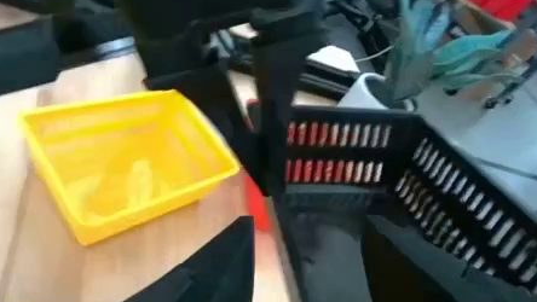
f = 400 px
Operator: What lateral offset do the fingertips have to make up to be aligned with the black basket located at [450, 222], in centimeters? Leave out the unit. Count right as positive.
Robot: +9.0
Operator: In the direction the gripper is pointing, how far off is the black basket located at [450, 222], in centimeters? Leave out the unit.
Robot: 10.3
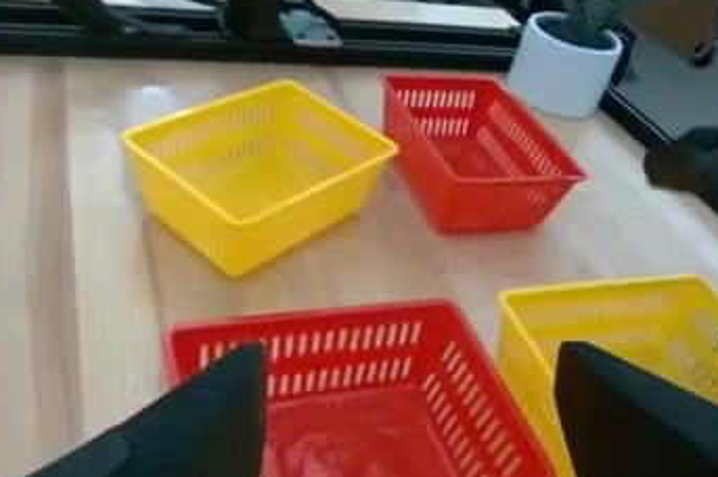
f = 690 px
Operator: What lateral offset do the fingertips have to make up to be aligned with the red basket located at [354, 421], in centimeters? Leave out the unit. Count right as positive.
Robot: -0.8
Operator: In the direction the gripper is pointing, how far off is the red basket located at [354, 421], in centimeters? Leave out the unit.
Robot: 20.4
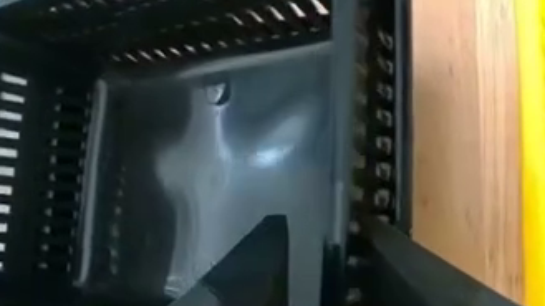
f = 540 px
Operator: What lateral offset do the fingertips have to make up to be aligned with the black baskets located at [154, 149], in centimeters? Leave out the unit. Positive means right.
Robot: -5.4
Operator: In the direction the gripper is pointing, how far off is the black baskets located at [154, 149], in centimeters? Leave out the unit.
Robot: 8.9
